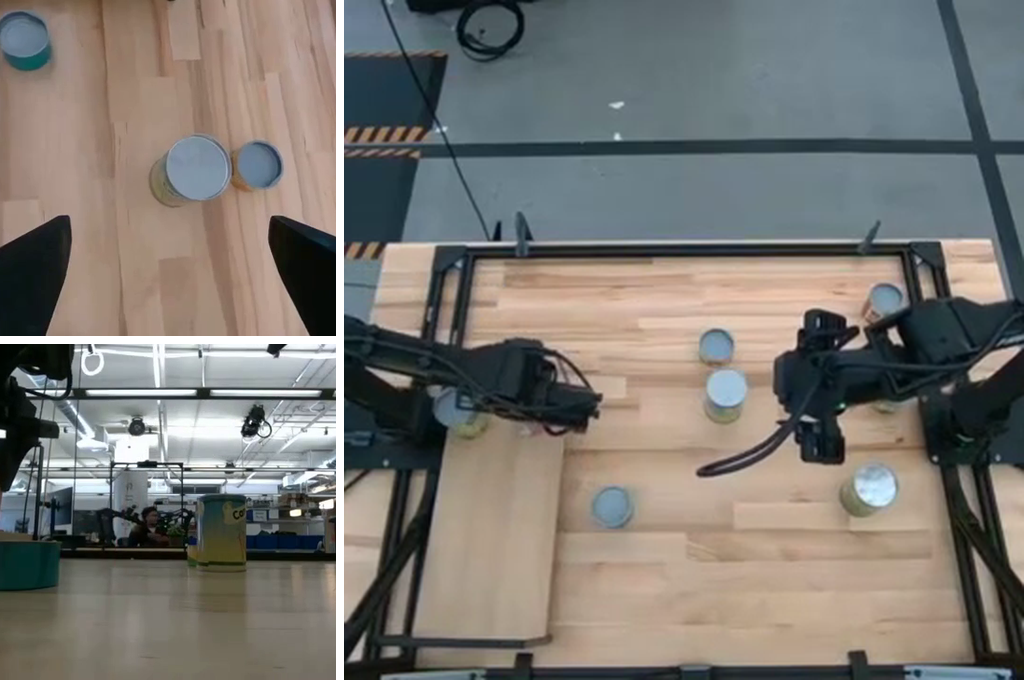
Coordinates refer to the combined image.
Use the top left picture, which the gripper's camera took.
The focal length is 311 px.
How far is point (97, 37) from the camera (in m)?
0.425
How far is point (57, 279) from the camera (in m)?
0.092
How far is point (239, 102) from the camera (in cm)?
44.4
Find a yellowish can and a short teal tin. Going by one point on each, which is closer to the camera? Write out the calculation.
Yellowish can: at (191, 172), depth ~ 31.2 cm
Short teal tin: at (24, 38), depth ~ 37.7 cm
Comparison: 31.2 < 37.7
Closer to the camera: yellowish can
